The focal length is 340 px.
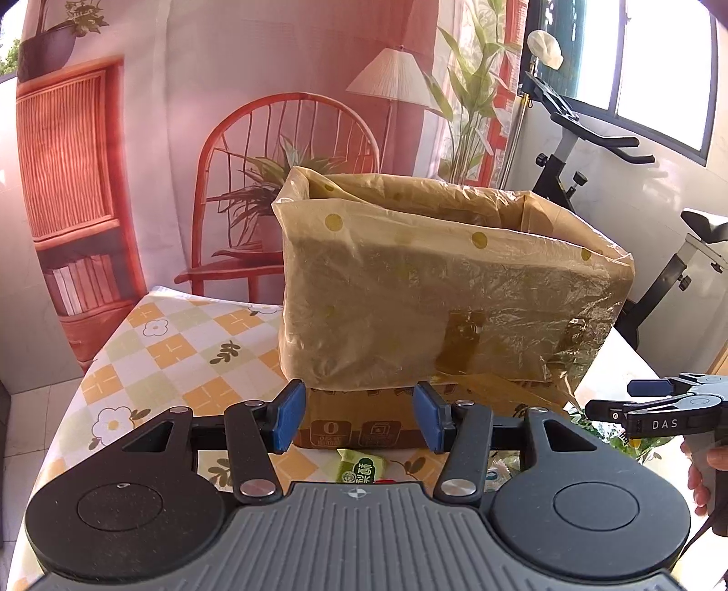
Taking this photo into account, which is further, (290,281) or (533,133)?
(533,133)

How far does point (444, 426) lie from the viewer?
0.311ft

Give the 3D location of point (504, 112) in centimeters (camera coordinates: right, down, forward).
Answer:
(45.1, -60.2, 84.8)

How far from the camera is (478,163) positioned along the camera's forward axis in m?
0.910

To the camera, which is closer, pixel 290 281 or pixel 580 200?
pixel 290 281

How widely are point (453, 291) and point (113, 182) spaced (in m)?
0.556

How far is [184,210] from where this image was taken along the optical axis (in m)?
0.551

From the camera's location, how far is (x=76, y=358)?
53.4 centimetres

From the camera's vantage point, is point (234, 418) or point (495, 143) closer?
point (234, 418)

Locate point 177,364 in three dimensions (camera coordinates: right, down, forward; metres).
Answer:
(-0.226, 0.071, 0.380)

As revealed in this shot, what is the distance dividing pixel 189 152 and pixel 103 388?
40.8 cm

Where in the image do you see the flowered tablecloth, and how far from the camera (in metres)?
(173, 346), 0.405 metres

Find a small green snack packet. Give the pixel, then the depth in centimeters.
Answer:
[362, 466], 28.5 centimeters

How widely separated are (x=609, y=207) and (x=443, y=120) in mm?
890

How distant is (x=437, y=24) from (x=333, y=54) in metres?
0.298

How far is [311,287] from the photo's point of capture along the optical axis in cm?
20.8

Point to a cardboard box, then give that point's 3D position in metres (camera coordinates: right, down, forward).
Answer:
(432, 296), at (0.049, -0.008, 0.216)

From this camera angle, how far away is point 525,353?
254mm

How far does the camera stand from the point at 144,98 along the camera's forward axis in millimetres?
390

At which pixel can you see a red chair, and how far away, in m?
[261, 270], 0.711 m

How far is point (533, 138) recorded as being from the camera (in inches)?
51.05
